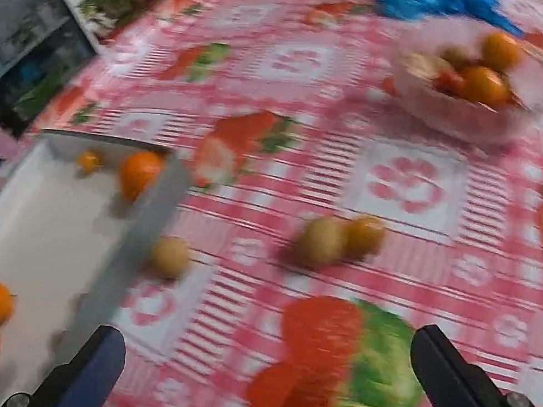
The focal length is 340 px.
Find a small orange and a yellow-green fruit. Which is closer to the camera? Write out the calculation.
Small orange: pixel (366, 235), depth: about 16.9 cm
Yellow-green fruit: pixel (169, 256), depth: about 19.2 cm
Comparison: 16.9 < 19.2
Closer: small orange
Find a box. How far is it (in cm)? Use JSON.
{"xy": [163, 196], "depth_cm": 21.5}
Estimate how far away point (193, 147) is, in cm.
27.0
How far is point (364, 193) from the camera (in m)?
0.205
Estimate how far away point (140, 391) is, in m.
0.173
